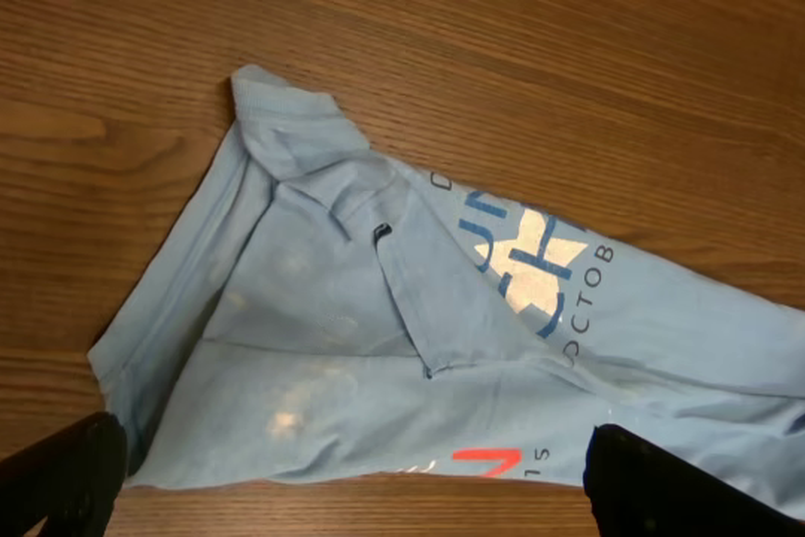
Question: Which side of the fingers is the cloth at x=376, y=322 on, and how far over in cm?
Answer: Right by 1 centimetre.

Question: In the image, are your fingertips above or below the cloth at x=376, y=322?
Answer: In the image, the fingertips are below the cloth at x=376, y=322.

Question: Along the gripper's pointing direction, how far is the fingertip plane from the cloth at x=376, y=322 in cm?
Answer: 17 centimetres.

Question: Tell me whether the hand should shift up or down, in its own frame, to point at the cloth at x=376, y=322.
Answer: You'd move down.

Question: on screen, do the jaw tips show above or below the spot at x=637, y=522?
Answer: In the photo, the jaw tips are above the spot at x=637, y=522.

